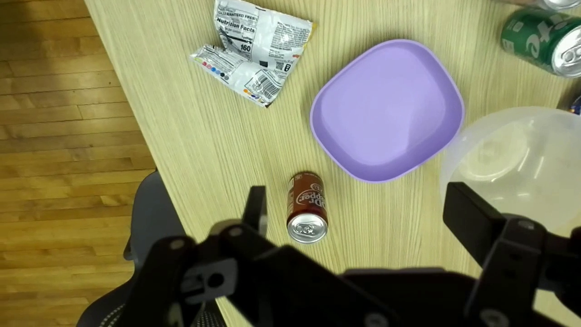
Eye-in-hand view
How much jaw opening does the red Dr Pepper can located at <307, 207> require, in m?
0.051 meters
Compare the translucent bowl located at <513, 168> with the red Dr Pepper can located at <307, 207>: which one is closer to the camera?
the red Dr Pepper can
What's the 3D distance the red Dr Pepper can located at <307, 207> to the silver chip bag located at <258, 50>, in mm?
210 millimeters
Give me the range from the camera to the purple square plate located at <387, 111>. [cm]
46.7 centimeters
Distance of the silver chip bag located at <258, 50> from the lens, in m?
0.405 meters
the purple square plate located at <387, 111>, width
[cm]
18.6 centimeters
